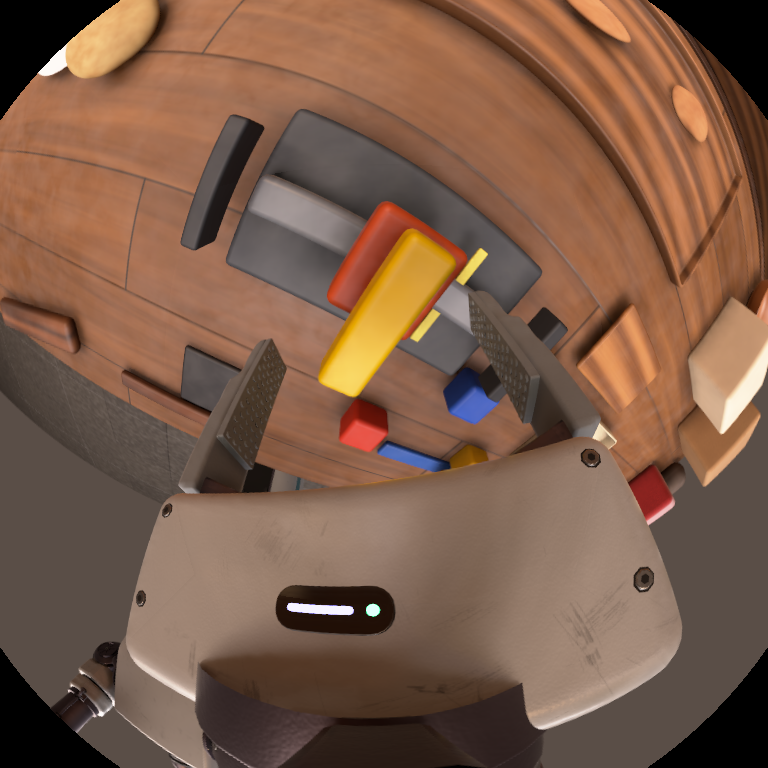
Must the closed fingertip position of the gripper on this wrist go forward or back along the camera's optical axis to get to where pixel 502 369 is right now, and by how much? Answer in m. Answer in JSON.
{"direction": "back", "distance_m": 0.040}

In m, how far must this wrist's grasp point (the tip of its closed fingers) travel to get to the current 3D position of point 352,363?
0.02

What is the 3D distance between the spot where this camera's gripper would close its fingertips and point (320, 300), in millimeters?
97

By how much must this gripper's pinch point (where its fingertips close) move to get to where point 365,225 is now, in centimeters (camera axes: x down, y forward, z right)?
(-6.7, 0.4, -0.4)

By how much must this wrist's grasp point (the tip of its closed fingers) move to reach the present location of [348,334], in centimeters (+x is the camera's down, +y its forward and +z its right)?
(0.2, -0.3, -1.1)

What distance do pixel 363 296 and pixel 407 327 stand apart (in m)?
0.03

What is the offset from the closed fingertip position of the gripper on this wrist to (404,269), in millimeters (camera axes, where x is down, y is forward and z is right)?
(-25, -24, 16)

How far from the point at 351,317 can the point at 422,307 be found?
0.120 ft

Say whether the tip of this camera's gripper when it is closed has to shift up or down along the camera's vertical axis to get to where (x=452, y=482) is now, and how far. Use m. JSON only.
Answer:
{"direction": "down", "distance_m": 0.044}

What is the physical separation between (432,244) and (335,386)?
9.4 centimetres

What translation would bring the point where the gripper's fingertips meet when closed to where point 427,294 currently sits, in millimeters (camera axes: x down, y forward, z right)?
(-15, -16, 28)

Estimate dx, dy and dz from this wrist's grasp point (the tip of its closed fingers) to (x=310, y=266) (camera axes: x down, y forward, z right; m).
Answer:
(-0.064, 0.056, -0.050)

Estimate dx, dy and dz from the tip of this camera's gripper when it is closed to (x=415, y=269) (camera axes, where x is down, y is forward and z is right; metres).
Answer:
(-0.025, -0.024, 0.021)

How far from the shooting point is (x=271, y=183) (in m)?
0.14

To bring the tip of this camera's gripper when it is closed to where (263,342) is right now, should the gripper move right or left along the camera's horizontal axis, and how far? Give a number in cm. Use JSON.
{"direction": "left", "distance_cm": 5.7}

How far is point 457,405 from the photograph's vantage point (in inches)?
11.23

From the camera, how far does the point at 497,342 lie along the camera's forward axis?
103 millimetres

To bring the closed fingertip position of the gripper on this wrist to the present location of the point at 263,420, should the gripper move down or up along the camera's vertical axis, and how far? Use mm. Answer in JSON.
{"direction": "down", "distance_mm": 44}

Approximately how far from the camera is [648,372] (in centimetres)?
28.8

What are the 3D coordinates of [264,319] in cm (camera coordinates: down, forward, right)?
(-6.3, 25.4, -11.8)
